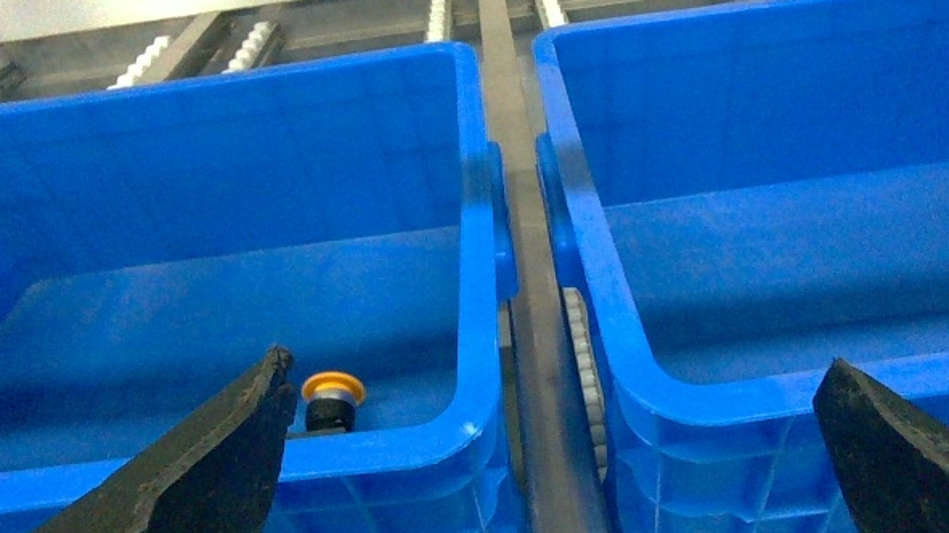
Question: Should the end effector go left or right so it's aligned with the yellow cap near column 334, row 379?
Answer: Left.

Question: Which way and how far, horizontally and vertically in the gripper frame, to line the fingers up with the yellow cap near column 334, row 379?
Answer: 11 cm to the left, 21 cm down.

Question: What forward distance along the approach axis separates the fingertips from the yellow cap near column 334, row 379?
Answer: 22 cm.

